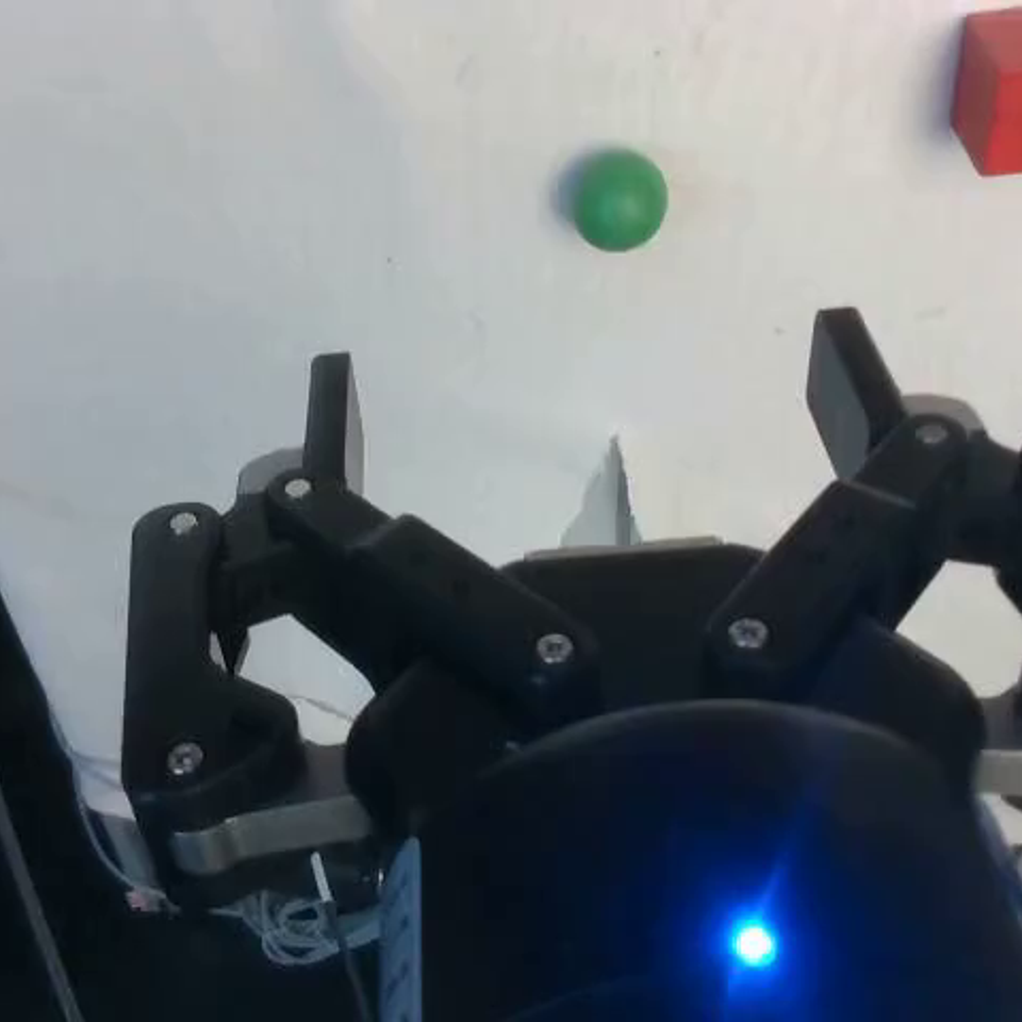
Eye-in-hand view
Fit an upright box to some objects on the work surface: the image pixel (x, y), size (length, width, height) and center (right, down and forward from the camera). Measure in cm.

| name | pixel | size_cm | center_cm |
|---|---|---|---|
| green ball | [620, 199] | [3.8, 3.6, 4.2] | [4.6, -14.2, 57.6] |

